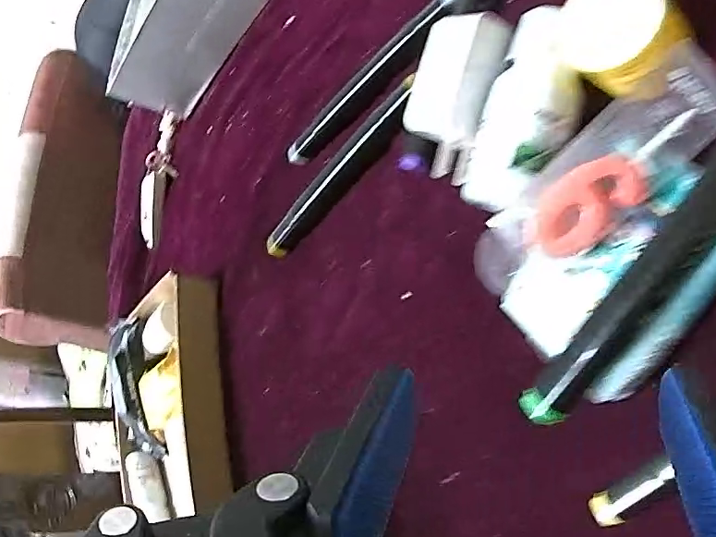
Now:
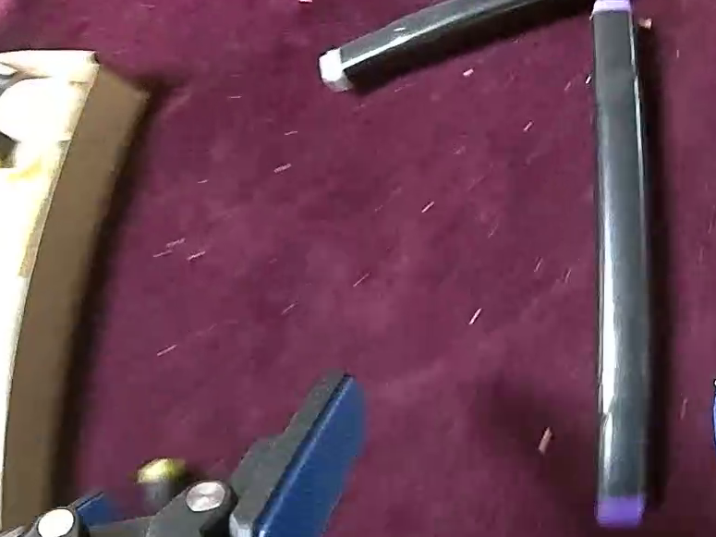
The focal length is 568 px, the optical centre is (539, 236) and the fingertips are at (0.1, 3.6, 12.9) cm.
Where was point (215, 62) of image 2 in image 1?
[238, 243]
